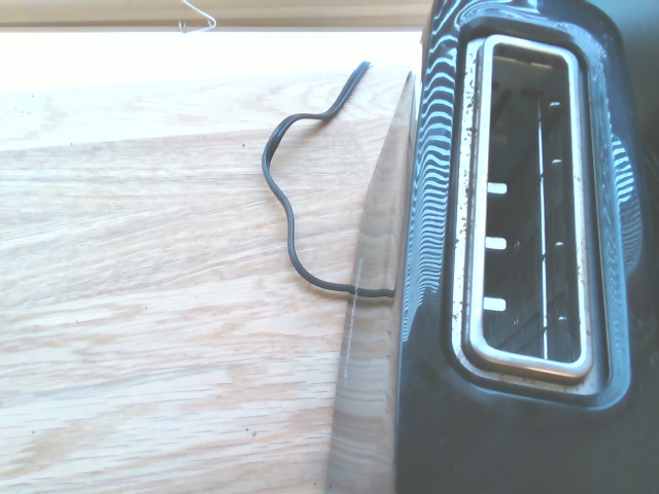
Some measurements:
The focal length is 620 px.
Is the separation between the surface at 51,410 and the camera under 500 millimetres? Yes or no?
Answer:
yes
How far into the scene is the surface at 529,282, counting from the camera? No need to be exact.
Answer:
about 217 millimetres
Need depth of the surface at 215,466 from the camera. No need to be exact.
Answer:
about 286 millimetres
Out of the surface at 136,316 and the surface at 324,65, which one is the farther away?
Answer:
the surface at 324,65
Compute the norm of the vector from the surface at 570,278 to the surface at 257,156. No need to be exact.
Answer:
about 217 millimetres
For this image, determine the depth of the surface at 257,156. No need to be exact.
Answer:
about 367 millimetres
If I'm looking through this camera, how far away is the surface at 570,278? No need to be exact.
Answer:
about 195 millimetres
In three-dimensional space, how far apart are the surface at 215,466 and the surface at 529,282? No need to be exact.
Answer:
about 165 millimetres
